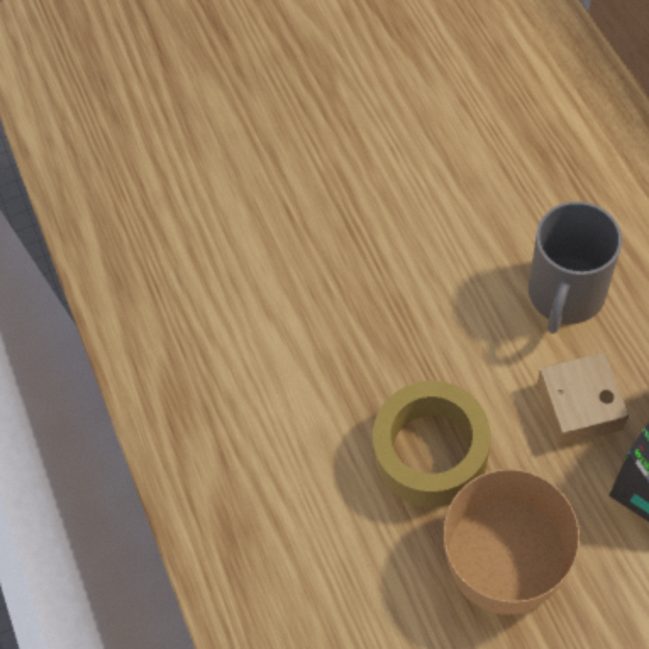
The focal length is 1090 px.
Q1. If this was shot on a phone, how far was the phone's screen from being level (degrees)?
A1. Around 27°

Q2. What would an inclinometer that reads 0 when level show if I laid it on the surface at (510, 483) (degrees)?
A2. Around 86°

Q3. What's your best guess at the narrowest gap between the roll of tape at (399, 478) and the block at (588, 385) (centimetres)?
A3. Around 6 cm

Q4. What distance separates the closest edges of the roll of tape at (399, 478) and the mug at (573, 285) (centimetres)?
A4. Around 10 cm

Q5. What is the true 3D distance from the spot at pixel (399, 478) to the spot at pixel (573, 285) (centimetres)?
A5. Around 25 cm

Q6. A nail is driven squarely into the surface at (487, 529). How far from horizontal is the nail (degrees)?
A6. Around 90°

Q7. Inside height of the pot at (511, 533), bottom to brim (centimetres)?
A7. Around 7 cm

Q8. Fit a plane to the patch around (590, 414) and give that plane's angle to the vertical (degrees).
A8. Around 89°

